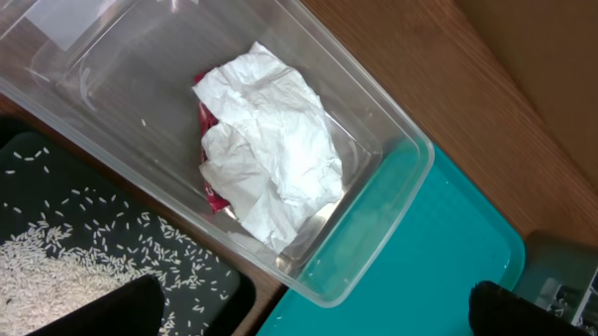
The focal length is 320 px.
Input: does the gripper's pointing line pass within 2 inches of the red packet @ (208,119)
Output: no
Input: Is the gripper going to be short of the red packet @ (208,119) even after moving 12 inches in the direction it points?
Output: no
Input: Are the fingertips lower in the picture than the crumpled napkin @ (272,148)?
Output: yes
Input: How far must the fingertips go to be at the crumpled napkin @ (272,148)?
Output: 9 inches
